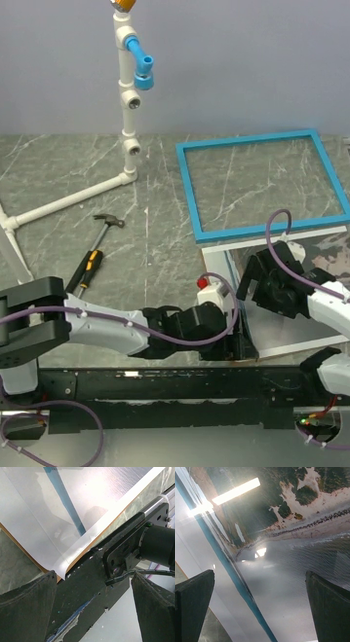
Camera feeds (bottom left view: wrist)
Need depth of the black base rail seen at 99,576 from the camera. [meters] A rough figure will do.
0.23 meters

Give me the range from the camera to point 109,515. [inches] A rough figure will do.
8 inches

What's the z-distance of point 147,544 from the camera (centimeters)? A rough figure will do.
24 centimeters

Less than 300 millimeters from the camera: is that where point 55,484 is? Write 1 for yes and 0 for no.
1

